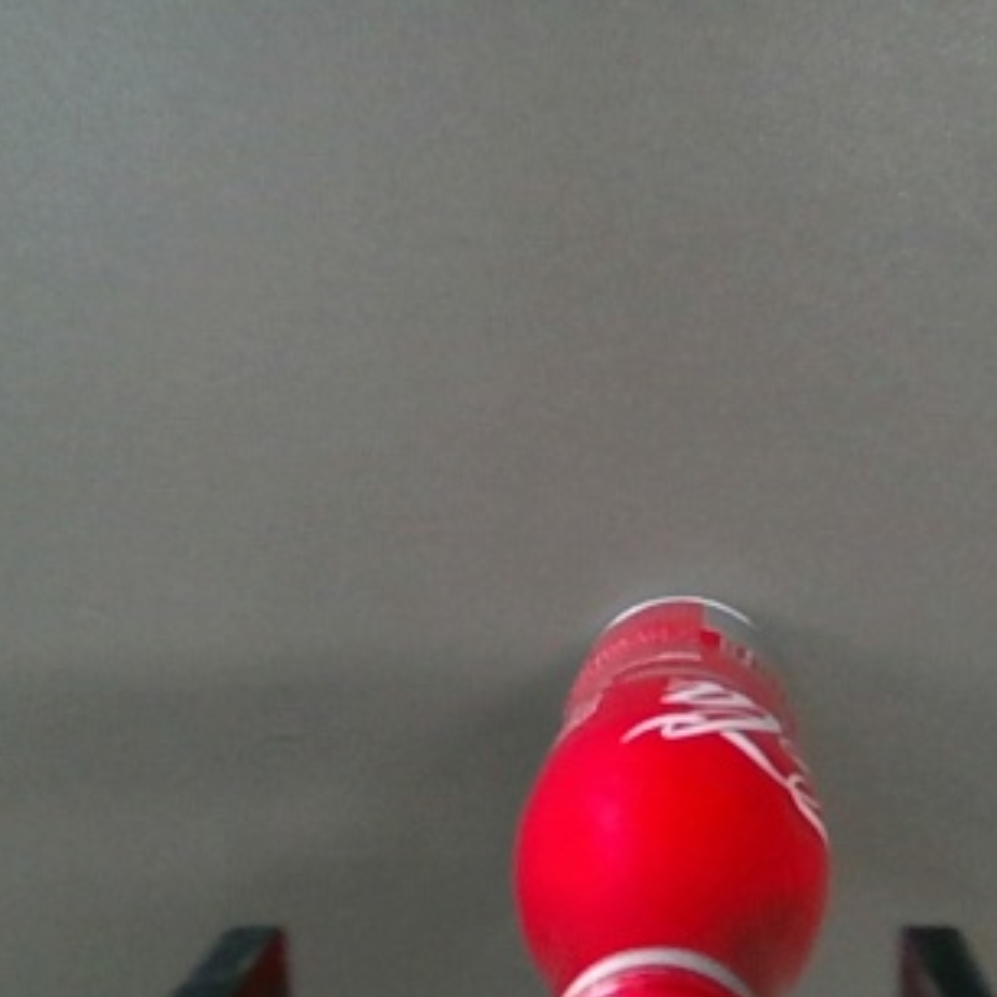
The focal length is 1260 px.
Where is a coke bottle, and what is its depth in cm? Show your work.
Pixel: (676, 852)
Edges: (526, 931), (816, 931)
Size in pixels = 816 - 526 = 290 px
Actual size: about 4.1 cm
Depth = focal length * actual size / size in pixels = 1260 * 4.1 / 290 = 17.8 cm
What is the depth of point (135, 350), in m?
0.299
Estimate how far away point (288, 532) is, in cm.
30.4
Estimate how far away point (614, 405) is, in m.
0.299
